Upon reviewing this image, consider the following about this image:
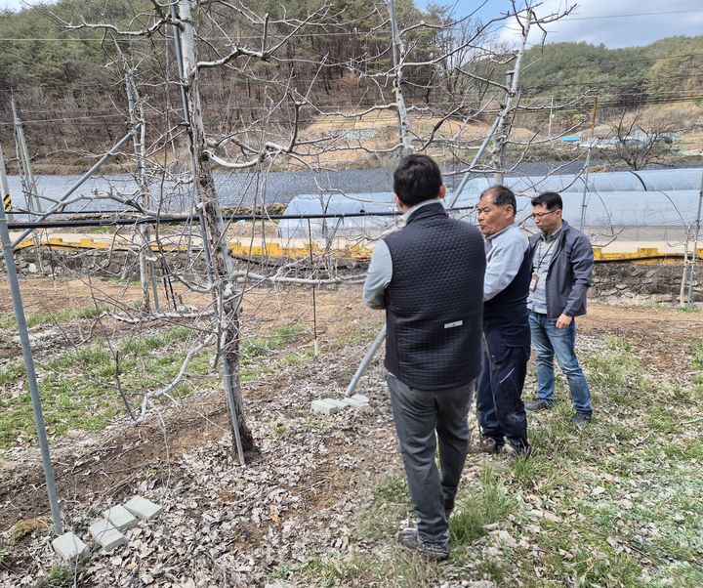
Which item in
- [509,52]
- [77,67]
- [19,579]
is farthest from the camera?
[77,67]

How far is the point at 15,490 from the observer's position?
3.35 metres

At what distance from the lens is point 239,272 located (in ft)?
9.61

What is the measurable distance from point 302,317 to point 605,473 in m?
5.66

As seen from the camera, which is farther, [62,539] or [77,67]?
[77,67]

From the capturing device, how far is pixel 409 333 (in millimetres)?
2031

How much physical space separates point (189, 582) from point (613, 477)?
2710 mm

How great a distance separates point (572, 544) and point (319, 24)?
3307 millimetres

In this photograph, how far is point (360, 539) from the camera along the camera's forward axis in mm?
2602

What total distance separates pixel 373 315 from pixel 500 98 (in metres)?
4.15

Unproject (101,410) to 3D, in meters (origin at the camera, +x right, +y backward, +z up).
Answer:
(-2.54, -4.69, -1.18)

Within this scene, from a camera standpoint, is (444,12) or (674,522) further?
(444,12)

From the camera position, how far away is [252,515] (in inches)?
114

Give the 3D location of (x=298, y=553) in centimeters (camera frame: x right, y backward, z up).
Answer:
(-30, -257, -144)

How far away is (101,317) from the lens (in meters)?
2.42

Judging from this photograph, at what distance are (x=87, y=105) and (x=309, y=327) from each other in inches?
486

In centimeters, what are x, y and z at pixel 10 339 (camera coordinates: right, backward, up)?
(-516, -700, -69)

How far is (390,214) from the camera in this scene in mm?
4242

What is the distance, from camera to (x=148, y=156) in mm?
3455

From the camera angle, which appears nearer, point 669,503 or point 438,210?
point 438,210

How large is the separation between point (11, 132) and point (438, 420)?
23.7 meters

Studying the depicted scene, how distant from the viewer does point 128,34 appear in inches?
110

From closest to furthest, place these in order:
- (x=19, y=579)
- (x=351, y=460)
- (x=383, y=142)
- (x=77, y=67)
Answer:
1. (x=19, y=579)
2. (x=351, y=460)
3. (x=383, y=142)
4. (x=77, y=67)
